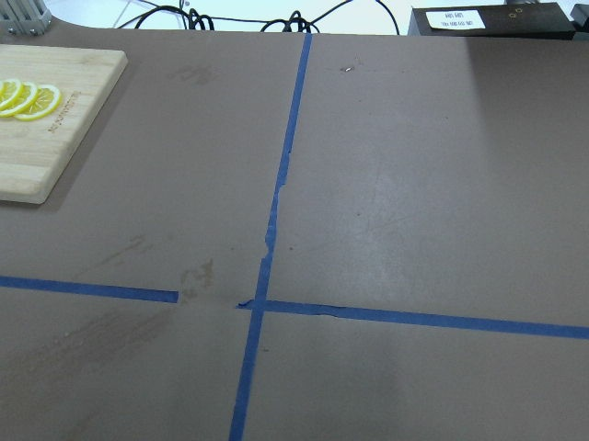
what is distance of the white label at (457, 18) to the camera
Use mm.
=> 648 mm
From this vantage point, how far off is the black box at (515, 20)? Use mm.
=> 640 mm
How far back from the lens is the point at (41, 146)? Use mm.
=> 456 mm
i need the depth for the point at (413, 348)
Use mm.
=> 336 mm
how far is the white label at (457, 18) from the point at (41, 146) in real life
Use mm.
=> 599 mm
